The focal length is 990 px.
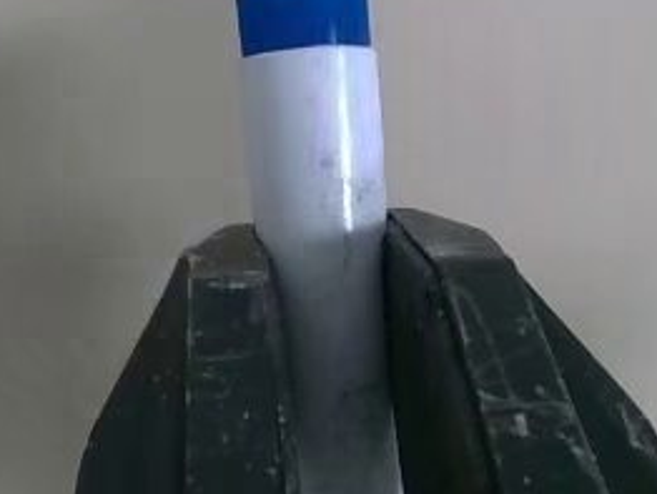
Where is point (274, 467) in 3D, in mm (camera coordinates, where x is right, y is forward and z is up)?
(-4, 65, -14)

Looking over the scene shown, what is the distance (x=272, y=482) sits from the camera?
6.5 centimetres

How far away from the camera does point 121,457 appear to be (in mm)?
67

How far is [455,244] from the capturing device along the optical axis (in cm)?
8.8

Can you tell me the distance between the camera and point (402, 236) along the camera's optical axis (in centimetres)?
9.2

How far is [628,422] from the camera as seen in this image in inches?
2.83

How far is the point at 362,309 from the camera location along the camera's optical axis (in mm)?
94

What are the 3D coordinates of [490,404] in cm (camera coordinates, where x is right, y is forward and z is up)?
(1.1, 7.0, -1.0)

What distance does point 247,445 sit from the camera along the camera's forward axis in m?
0.07

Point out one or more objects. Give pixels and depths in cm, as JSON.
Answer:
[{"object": "blue cap", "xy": [304, 16], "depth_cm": 9.3}]

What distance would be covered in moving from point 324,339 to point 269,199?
1.4 cm

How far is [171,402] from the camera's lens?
0.232ft
